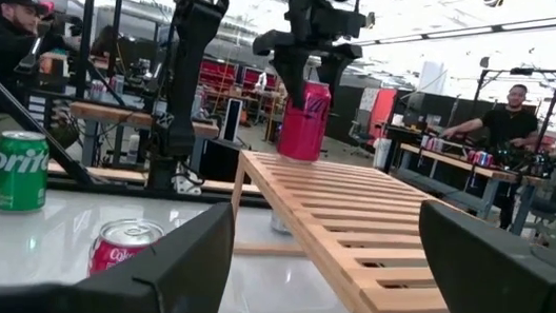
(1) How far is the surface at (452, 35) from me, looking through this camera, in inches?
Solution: 186.6 inches
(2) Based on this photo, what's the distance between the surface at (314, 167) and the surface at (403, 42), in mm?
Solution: 5115 millimeters
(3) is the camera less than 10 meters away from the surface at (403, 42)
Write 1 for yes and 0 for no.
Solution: 1
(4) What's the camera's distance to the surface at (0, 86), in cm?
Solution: 65.8 centimeters
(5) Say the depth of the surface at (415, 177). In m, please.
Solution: 3.829 meters
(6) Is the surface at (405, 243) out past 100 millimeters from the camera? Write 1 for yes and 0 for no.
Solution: 1
